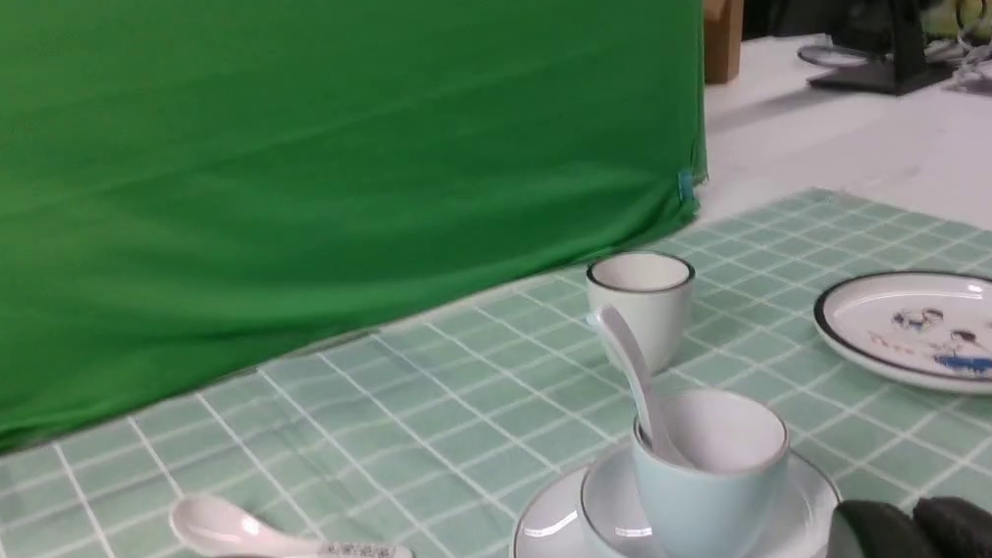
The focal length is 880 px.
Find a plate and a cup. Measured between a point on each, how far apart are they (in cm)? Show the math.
Plate: at (949, 331), depth: about 68.1 cm
Cup: at (704, 498), depth: about 40.0 cm
Gap across the image: about 24.7 cm
Depth gap = 68.1 - 40.0 = 28.1 cm
Total distance = sqrt(gap across the image^2 + depth gap^2) = sqrt(24.7^2 + 28.1^2) = 37.4 cm
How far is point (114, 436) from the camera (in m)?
0.596
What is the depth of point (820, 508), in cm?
44.9
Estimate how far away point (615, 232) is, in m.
0.869
